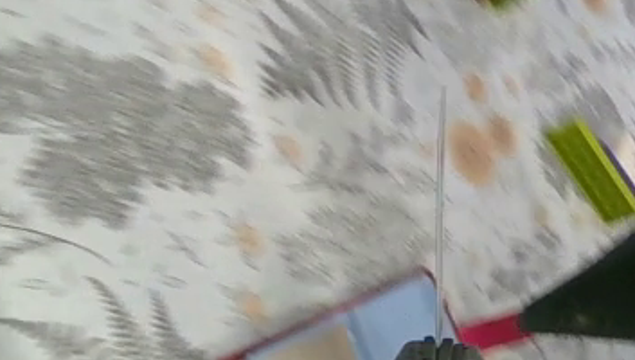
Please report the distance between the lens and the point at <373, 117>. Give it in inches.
19.1 in

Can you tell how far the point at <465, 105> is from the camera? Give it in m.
0.544 m

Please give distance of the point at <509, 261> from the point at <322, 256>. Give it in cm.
15.8 cm

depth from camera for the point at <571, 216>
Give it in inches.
22.9 in

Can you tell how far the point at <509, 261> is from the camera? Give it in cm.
51.7 cm

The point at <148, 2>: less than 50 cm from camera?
yes

